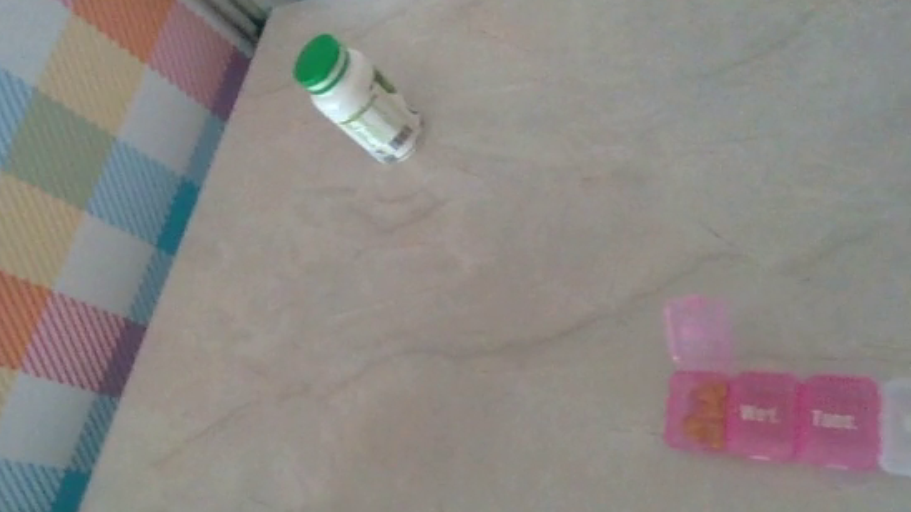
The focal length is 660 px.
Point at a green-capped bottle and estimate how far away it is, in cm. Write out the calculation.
Pixel: (359, 100)
Edge pixels: (304, 46), (410, 151)
Span in the image = √((410 - 304)² + (151 - 46)²) = 149 px
Physical span ≈ 11.1 cm
Depth = focal length · physical span / span in the image = 660 · 11.1 / 149 = 49.2 cm
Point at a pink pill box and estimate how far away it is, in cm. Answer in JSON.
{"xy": [777, 419], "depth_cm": 29.3}
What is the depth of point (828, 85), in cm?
34.7
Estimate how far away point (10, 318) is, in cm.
63.3
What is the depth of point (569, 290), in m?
0.400
